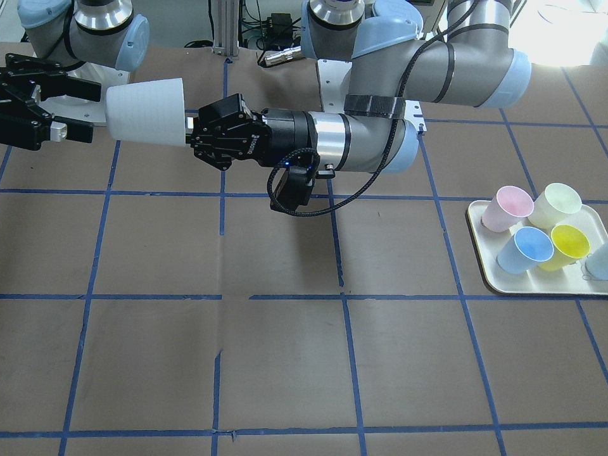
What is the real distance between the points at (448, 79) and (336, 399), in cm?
53.9
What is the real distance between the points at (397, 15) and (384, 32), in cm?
46.5
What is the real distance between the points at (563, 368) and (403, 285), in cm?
31.8
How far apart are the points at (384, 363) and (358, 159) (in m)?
0.416
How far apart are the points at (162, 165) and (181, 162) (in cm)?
4.3
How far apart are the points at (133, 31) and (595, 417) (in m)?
1.118
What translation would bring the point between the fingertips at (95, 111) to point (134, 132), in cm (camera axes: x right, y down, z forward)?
4.4, 2.4, 0.0
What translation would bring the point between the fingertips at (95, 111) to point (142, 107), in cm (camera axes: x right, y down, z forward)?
5.6, 0.0, -1.5
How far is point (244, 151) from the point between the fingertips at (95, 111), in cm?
18.4
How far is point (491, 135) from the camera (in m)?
1.094
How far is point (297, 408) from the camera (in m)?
0.760
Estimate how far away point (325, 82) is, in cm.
114.6
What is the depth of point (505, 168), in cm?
104.3
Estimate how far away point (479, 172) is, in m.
1.036
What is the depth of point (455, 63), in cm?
54.5
